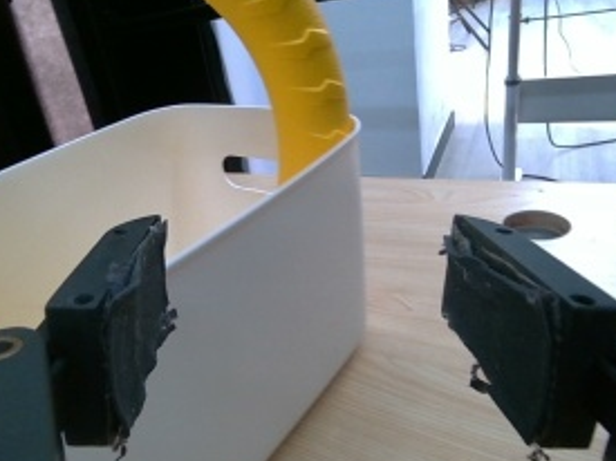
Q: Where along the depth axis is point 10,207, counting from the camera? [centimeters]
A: About 27.9 cm.
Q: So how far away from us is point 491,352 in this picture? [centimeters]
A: Looks like 9.1 cm.
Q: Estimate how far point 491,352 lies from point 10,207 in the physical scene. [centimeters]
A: Roughly 28.6 cm.
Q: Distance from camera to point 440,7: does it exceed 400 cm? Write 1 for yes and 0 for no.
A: 0
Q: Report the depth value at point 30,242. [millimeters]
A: Maybe 291 mm.
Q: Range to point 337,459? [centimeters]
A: Close to 25.7 cm.
